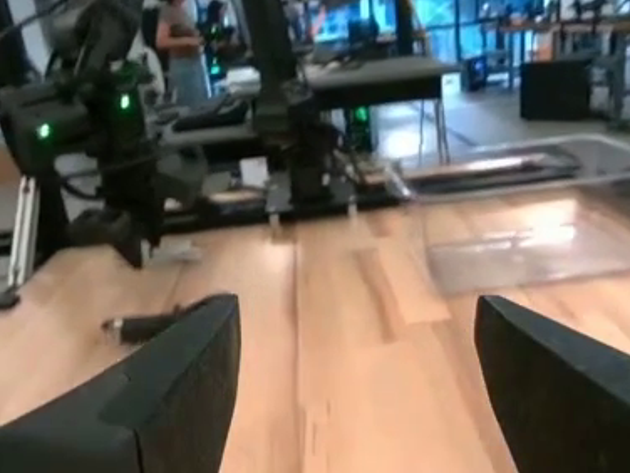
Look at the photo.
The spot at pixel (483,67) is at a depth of 5.15 m.
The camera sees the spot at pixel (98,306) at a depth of 0.57 m.
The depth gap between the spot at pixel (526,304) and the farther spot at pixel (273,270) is 0.13 m.
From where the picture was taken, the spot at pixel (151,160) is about 0.55 m away.
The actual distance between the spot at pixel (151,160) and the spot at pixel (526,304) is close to 0.38 m.
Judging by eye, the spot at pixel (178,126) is 1.17 m from the camera.
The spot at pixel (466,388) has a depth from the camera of 0.38 m.
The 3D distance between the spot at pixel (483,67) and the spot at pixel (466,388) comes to 5.28 m.
